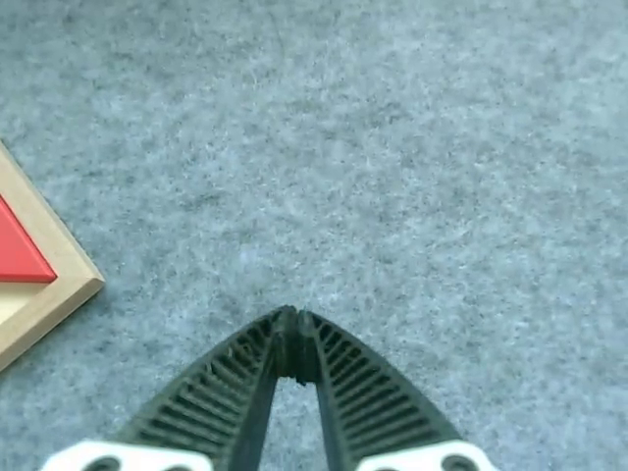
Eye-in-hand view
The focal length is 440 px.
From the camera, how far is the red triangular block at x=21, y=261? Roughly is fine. 160 mm
